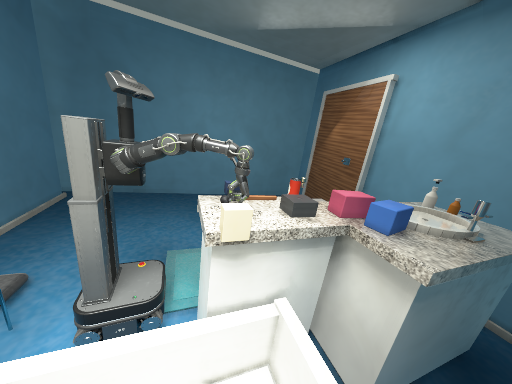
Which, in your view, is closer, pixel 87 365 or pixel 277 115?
pixel 87 365

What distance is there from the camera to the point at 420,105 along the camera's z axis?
1.992 metres

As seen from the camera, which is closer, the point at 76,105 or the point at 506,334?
the point at 506,334

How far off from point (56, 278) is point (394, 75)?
3.754 meters

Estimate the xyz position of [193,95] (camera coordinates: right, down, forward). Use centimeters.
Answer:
(-104.8, -161.8, 312.2)

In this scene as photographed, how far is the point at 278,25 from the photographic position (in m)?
2.335

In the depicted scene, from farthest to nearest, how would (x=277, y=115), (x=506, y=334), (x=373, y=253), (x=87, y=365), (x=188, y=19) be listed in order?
(x=277, y=115) > (x=188, y=19) > (x=506, y=334) > (x=373, y=253) > (x=87, y=365)

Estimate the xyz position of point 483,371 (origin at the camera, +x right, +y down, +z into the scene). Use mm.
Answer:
(1429, 1127, 1169)

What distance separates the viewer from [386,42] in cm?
234.5

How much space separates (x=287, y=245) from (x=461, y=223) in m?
1.105

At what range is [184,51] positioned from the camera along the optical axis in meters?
2.898

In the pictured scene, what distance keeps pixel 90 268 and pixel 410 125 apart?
3016 mm

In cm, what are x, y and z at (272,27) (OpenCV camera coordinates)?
(21.2, -211.6, 239.4)

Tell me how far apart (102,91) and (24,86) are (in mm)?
799

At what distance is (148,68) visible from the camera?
2812mm

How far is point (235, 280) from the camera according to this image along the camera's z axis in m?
0.781

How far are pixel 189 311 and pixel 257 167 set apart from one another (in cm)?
300.0

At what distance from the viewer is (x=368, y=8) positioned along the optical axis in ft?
6.088

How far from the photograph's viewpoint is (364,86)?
251.7cm

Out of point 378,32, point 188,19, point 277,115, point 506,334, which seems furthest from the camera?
point 277,115

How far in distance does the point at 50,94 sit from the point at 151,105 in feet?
3.993

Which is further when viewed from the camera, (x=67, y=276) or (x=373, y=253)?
(x=67, y=276)

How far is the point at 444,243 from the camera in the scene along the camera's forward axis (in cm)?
81.5
